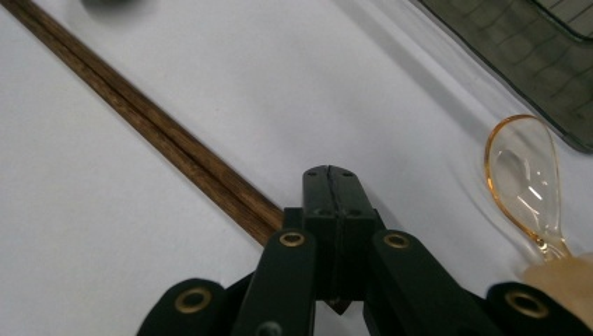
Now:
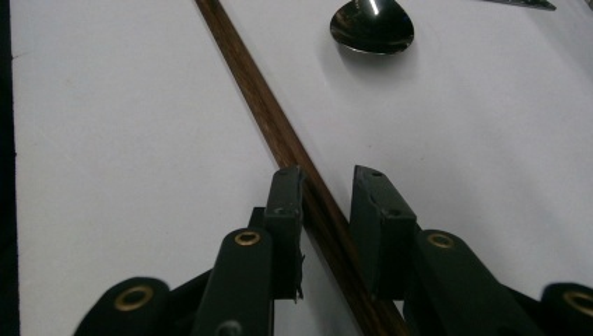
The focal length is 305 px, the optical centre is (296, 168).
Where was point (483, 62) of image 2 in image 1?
out of view
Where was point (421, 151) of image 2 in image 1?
[163, 71]
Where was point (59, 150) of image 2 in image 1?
out of view
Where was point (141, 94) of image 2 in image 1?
out of view
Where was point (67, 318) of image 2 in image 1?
out of view
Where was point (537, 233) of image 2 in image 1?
[264, 106]
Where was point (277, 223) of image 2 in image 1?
on the gripper
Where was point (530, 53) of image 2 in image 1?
out of view
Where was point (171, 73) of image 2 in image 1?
out of view
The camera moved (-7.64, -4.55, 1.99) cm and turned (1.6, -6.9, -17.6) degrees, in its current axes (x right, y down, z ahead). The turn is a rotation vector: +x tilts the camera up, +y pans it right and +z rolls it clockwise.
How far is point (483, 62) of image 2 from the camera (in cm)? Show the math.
Same point in image 1: out of view, so can't triangulate
Depth ≈ 13.4 cm
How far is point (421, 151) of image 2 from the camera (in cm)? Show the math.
Same point in image 1: (163, 71)
Lens distortion: small
Without the rotation = (163, 71) rotated by (-1.6, 6.9, 17.6) degrees = (237, 55)
Disparity in x = 237 - 421 = -184 px
Pixels from centre = 237 - 296 = -59 px
Depth = (focal length * move right - pixels from centre * move ahead) / disparity = (305 * (-7.64) - (-59) * 1.99) / (-184) = (-2330.2 - (-117.41)) / (-184) = -2212.79 / (-184) = 12.0 cm
